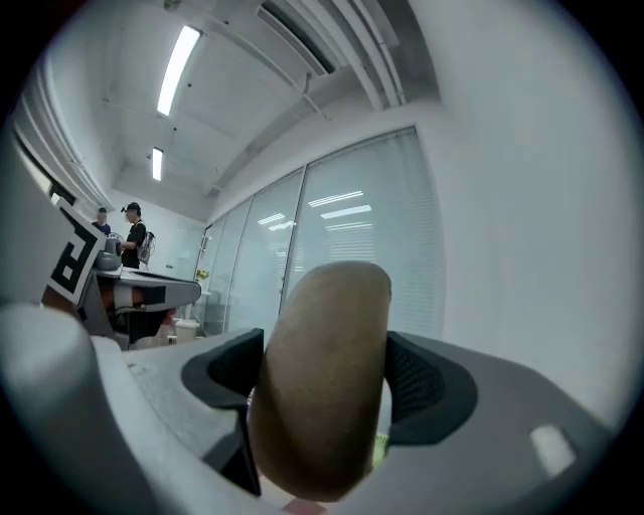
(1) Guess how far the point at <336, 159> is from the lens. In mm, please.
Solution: 1239 mm.
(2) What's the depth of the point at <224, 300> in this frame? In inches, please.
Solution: 72.4 in.
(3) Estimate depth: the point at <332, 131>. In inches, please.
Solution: 53.1 in.
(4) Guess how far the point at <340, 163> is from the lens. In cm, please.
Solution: 119.4 cm.
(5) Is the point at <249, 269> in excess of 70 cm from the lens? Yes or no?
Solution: Yes.
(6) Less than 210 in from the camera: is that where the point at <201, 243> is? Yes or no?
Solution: Yes.
